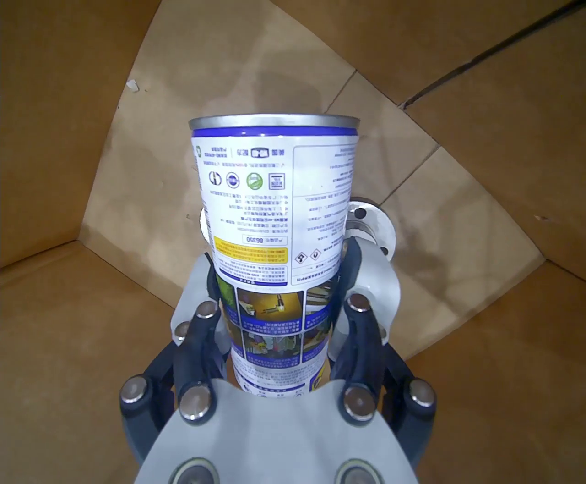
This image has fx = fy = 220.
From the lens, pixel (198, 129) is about 6.9 cm away.
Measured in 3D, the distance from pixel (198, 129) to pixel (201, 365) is 7.3 cm.
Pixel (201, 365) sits 6.7 cm from the camera.
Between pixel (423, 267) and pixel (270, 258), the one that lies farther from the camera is pixel (423, 267).
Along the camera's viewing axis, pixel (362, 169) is 13.8 cm out.
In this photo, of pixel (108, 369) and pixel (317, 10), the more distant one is pixel (108, 369).
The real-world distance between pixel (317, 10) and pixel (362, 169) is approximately 8.2 cm.
